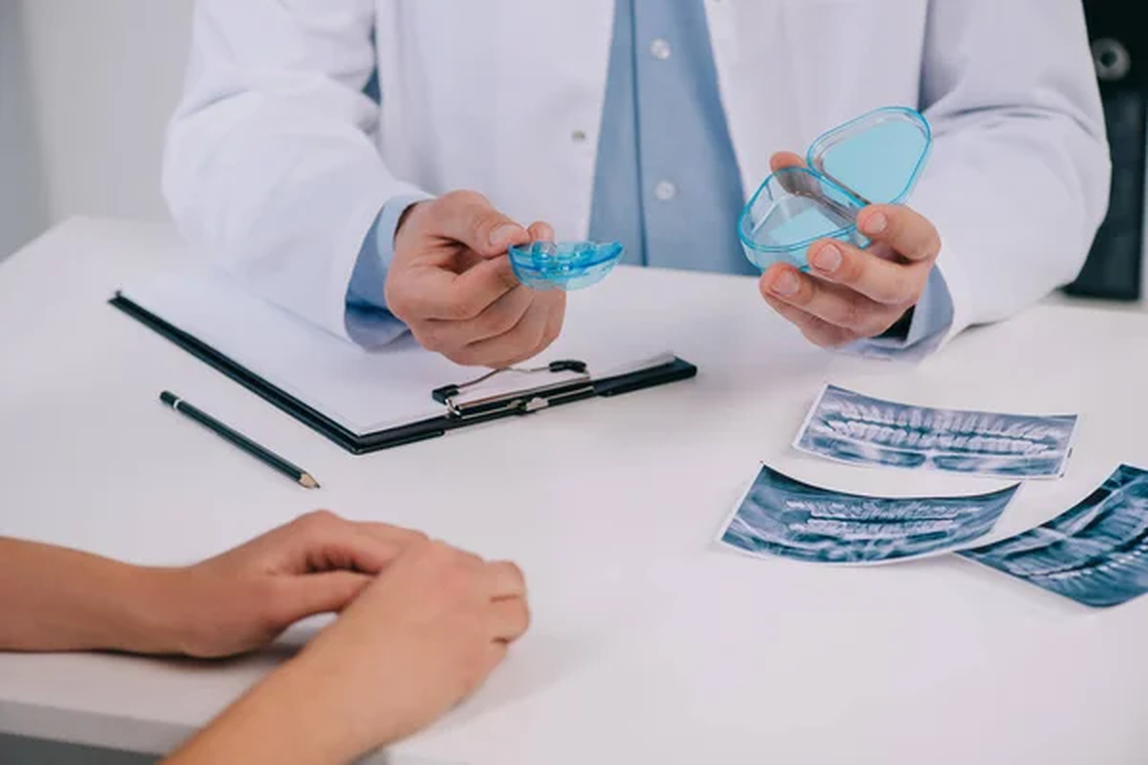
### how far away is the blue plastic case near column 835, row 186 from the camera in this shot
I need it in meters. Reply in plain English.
The depth of the blue plastic case near column 835, row 186 is 1.34 meters.

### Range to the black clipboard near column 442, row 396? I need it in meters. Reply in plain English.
The black clipboard near column 442, row 396 appears at a camera distance of 1.36 meters.

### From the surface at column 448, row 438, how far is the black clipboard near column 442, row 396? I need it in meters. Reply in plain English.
In the real scene, the surface at column 448, row 438 and the black clipboard near column 442, row 396 are separated by 0.04 meters, point to point.

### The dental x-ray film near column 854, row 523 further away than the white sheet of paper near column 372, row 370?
No

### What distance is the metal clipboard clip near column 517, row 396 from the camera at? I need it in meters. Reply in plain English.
The distance between the lens and the metal clipboard clip near column 517, row 396 is 1.37 meters.

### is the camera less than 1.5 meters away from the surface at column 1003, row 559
Yes

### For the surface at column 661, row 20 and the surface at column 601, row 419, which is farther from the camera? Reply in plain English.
Given the surface at column 661, row 20 and the surface at column 601, row 419, the farther one from the lens is the surface at column 661, row 20.

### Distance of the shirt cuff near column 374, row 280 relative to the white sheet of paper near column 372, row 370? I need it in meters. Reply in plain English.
The vector from the white sheet of paper near column 372, row 370 to the shirt cuff near column 374, row 280 has a length of 0.10 meters.

